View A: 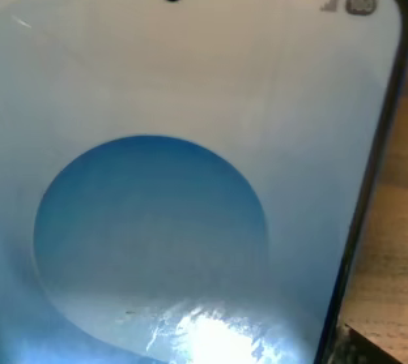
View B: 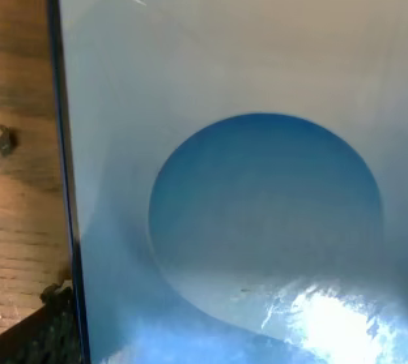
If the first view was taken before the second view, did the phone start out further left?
yes

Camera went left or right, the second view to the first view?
right

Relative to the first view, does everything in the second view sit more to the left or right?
right

